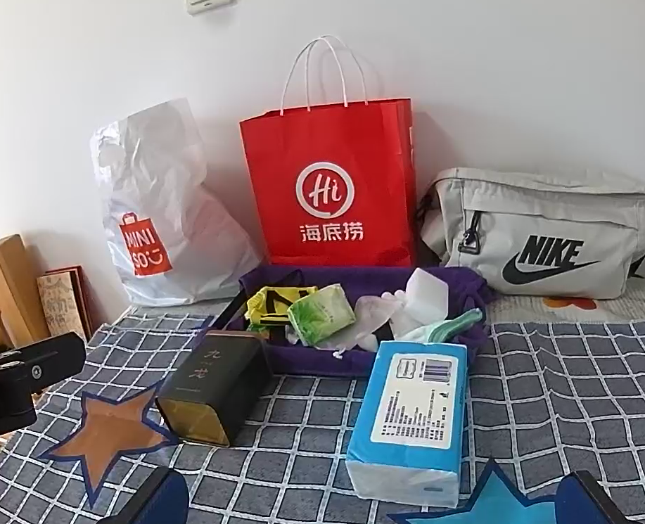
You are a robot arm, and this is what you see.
Along the camera's viewing axis, point 412,50 is 62.2 centimeters out.
Along the camera's viewing axis, point 389,313 is 54.2 centimeters out.
Along the camera's viewing axis, point 430,463 is 29.0 centimeters out.
Along the camera's viewing axis, point 114,493 is 35.8 centimeters out.
Along the camera's viewing axis, point 345,136 is 58.2 centimeters out.
Along the camera's viewing axis, point 412,77 is 63.9 centimeters out.
